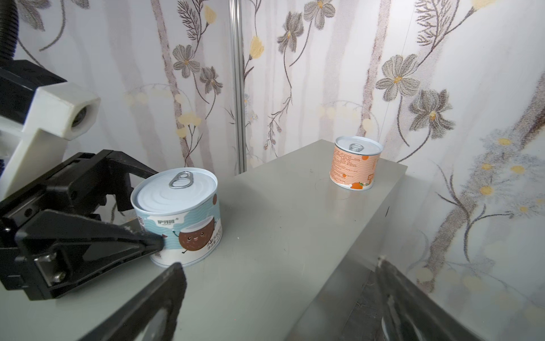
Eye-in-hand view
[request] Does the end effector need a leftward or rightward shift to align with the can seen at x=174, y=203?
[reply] Left
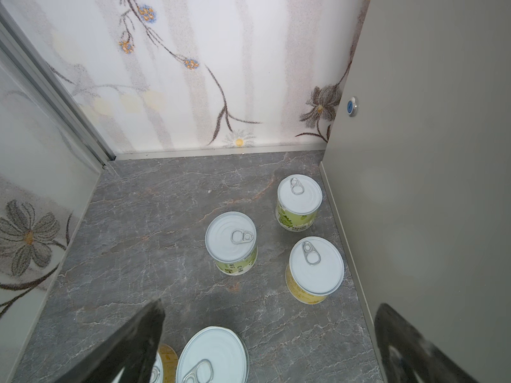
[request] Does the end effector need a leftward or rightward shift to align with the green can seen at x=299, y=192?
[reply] Right
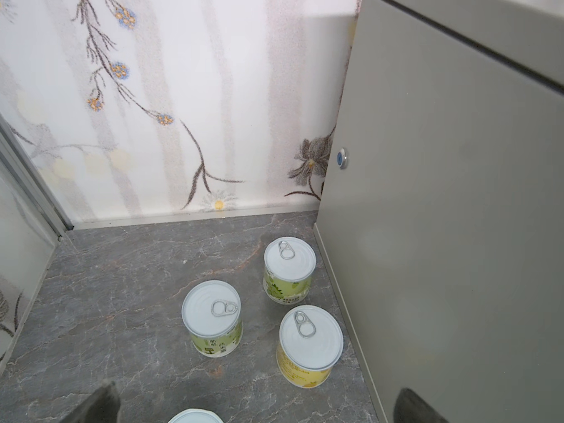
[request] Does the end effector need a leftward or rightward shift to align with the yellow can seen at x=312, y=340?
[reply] Right
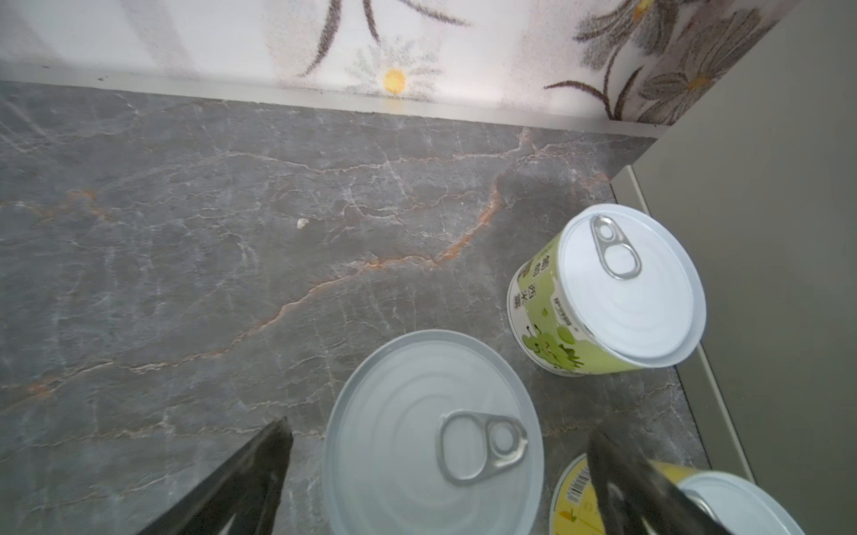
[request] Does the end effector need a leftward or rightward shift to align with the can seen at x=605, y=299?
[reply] Right
